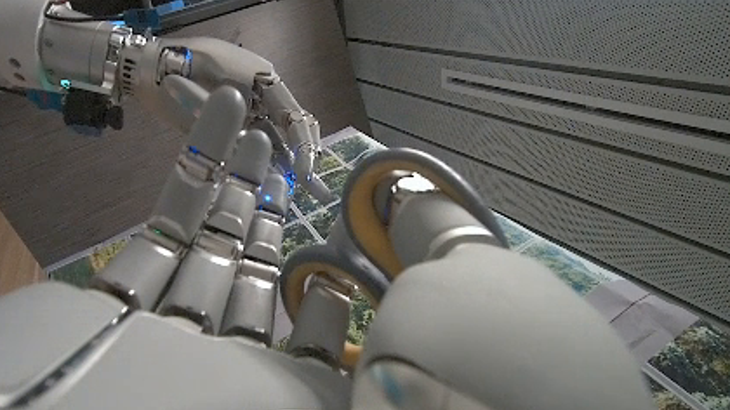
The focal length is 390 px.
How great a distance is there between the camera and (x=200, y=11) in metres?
1.774

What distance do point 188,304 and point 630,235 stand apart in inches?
62.84

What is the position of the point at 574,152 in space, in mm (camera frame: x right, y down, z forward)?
(691, -155, 1467)

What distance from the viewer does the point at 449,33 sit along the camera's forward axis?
1715 millimetres

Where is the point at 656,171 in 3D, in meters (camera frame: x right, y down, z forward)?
(0.829, -0.080, 1.293)

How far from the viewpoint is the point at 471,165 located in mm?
1853

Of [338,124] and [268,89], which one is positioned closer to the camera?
[268,89]

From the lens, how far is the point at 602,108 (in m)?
1.352

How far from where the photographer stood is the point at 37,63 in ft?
0.892

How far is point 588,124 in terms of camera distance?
4.584 feet

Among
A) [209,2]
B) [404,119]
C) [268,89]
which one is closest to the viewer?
[268,89]

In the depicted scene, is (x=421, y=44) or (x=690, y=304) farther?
(x=421, y=44)

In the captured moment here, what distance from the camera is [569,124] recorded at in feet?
4.749

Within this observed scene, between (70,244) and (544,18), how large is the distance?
196.4cm

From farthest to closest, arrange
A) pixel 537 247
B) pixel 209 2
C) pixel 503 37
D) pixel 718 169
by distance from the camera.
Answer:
pixel 209 2 > pixel 503 37 > pixel 718 169 > pixel 537 247

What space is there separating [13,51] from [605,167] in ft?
5.016

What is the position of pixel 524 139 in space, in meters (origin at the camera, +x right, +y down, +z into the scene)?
(0.578, -0.215, 1.600)

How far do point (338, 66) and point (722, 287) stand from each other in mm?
1757

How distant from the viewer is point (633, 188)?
1.356m

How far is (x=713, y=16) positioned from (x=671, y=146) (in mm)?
299

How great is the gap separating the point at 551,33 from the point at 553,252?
956 millimetres

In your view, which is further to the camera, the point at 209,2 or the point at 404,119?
the point at 404,119

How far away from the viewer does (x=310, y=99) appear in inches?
83.27
